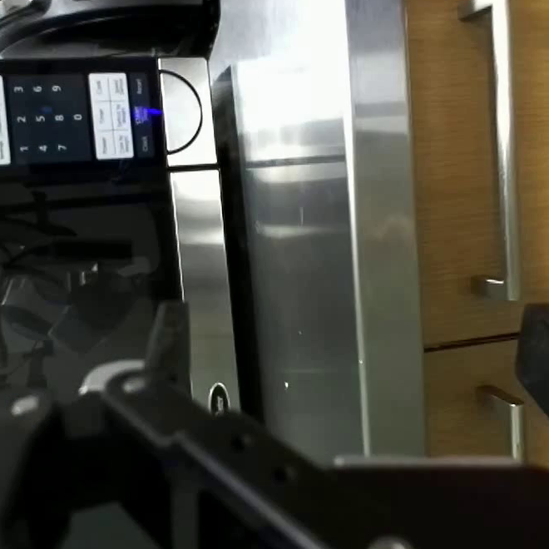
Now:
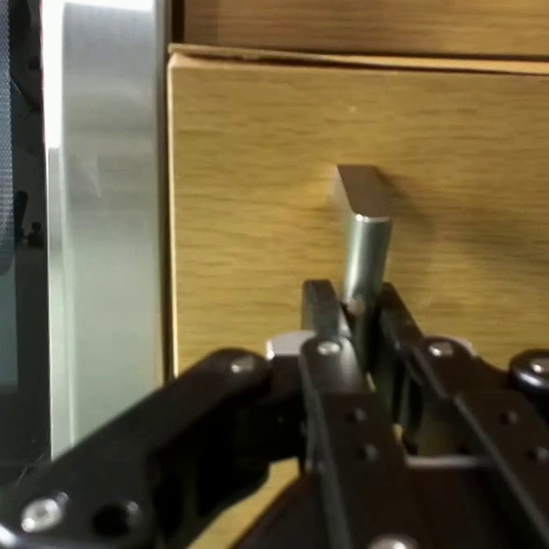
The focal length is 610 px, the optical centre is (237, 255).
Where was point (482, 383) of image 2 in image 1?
on the gripper
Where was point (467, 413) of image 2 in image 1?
on the gripper
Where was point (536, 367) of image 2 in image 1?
on the gripper
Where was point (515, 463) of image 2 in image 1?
on the gripper
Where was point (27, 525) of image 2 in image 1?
on the gripper
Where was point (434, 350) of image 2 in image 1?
on the gripper
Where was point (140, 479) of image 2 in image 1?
on the gripper
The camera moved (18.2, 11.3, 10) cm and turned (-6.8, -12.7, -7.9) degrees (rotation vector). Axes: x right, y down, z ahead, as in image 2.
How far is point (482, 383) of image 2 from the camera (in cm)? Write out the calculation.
Match in image 1: it moves with the camera, so can't triangulate
Estimated depth ≈ 11.4 cm
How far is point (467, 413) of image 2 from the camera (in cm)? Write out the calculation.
Match in image 1: it moves with the camera, so can't triangulate
Estimated depth ≈ 9.9 cm
